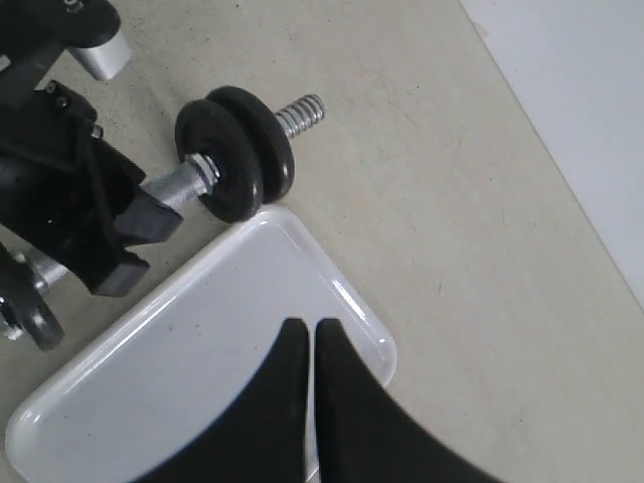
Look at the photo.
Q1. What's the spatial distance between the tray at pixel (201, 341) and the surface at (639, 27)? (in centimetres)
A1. about 43.9 cm

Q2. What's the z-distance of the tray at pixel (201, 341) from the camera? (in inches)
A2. about 15.3 in

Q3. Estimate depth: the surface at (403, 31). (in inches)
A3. about 19.8 in

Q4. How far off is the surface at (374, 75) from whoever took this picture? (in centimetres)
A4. about 48.3 cm

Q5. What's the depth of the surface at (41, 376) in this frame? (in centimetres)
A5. about 34.3 cm

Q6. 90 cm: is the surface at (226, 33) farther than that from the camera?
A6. no

